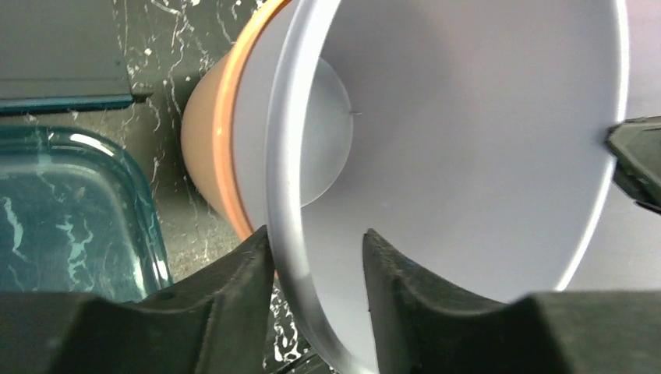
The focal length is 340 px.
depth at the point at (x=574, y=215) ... 23.0 cm
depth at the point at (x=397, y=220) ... 29.8 cm
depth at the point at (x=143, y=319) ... 4.4 cm
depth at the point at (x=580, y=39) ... 20.8 cm
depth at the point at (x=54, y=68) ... 29.5 cm
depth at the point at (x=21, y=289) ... 31.9 cm
